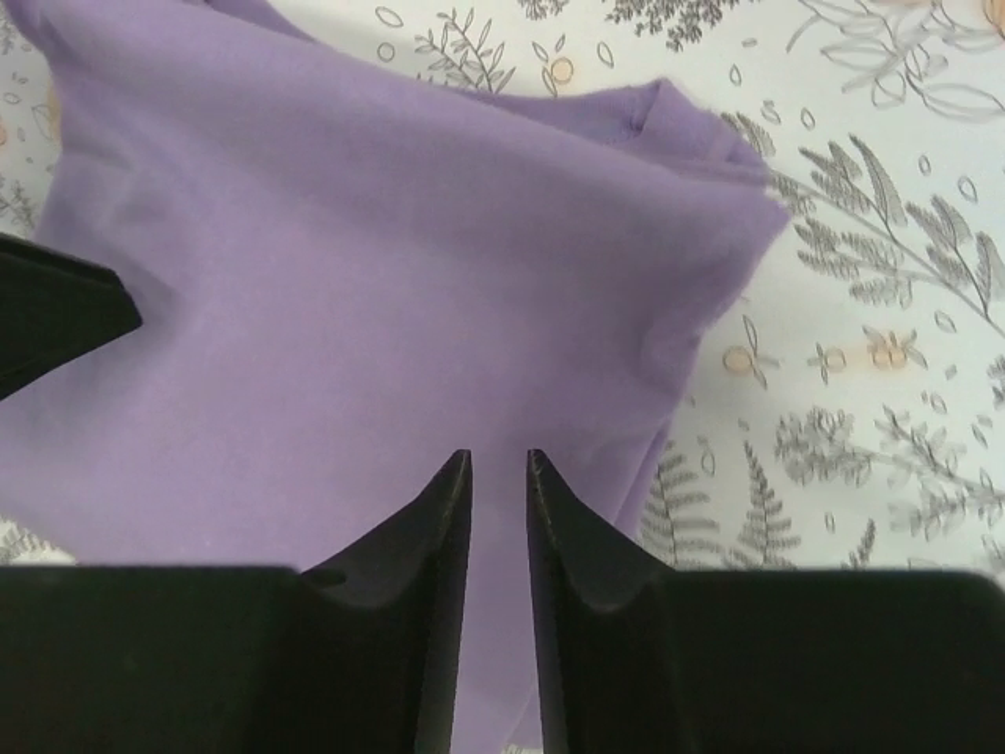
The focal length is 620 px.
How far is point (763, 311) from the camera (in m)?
0.19
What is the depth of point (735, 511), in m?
0.20
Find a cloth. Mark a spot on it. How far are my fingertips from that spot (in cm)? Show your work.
Where the fingertips would meet: at (497, 463), depth: about 14.9 cm
Cloth: at (385, 270), depth: about 19.2 cm
Forward = object depth - fingertip depth = 19.2 - 14.9 = 4.3 cm
Right of the fingertips: about -3.5 cm
Down from the fingertips: about -5.4 cm
Straight-line distance = sqrt(forward^2 + right^2 + down^2) = sqrt(4.3^2 + (-3.5)^2 + (-5.4)^2) = 7.7 cm
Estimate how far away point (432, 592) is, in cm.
7.1
